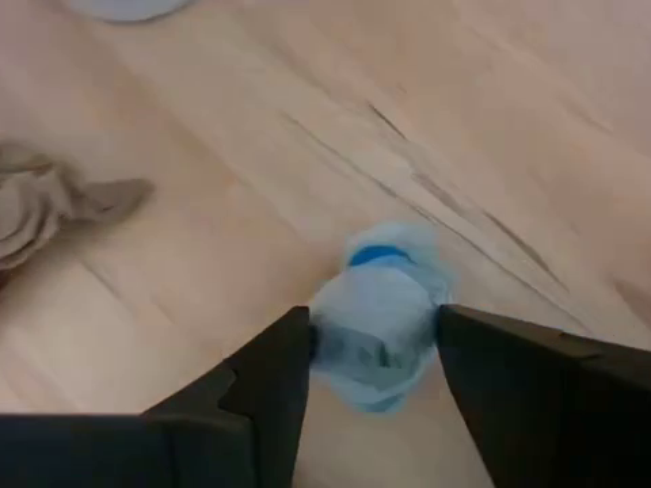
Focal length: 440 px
What distance separates the small blue-white wad at (365, 366) from the camera? Report lengths in mm. A rough figure will do.
=> 105 millimeters
Compute the depth of point (535, 21) in camera coordinates. Report lengths in mm. A rough figure will do.
=> 136 millimeters
In this picture, how far from the camera is point (479, 279)? Report lengths in mm. A rough figure will do.
=> 132 millimeters
Say how far point (414, 251) is from the small blue-white wad at (365, 366). Report lengths in mm. A rough figure will do.
=> 43 millimeters
What's the depth to point (40, 377)? Report lengths in mm. A rough figure will do.
=> 139 millimeters
What's the camera depth reading for point (414, 251)? Report lengths in mm. A rough figure will do.
=> 133 millimeters
